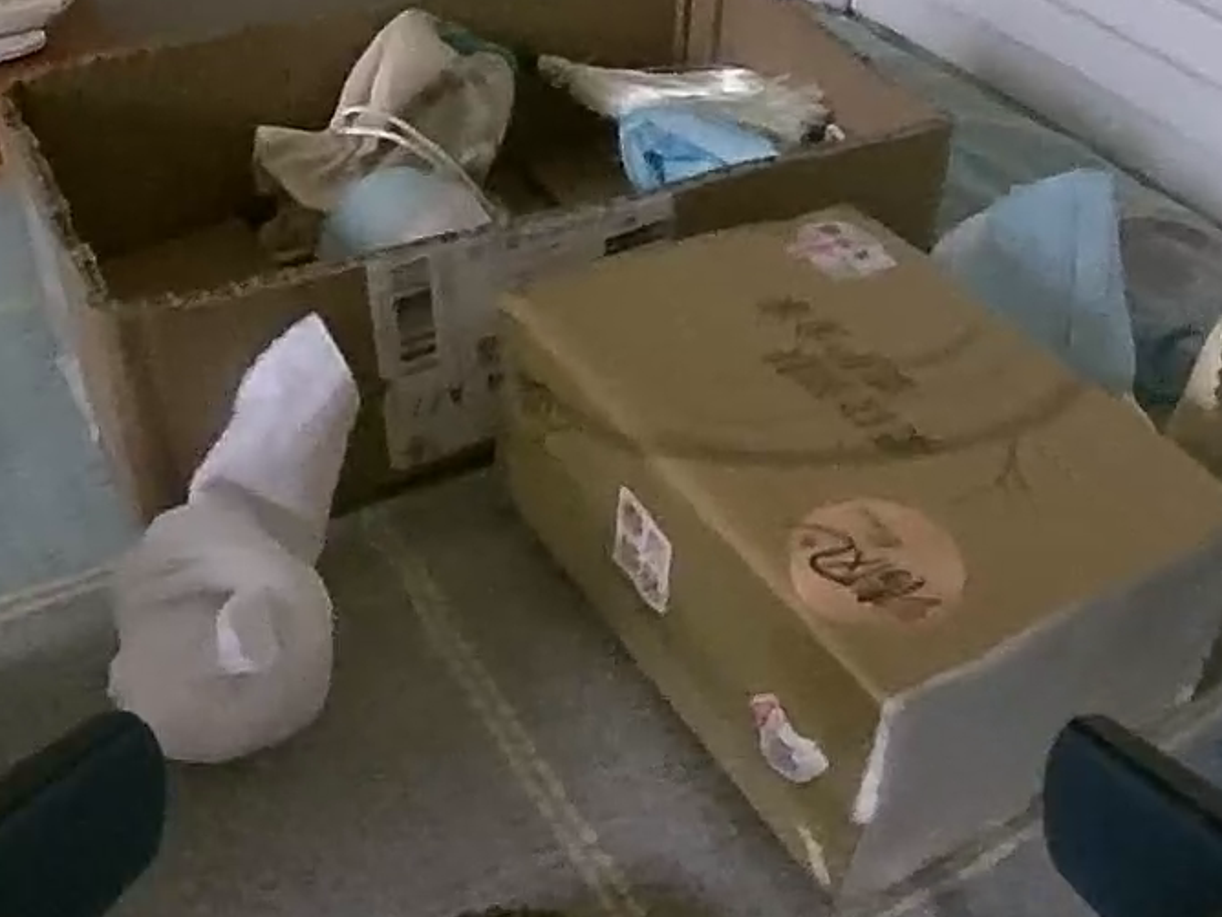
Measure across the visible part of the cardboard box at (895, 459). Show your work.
Actual size ~ 10.4 cm
Opposite edges: (642, 665), (1037, 344)
Size in the image = sqrt((1037 - 642)**2 + (665 - 344)**2) = 509 px
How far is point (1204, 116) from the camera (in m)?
0.455
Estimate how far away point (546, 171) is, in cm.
43.4
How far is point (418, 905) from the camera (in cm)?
23.6
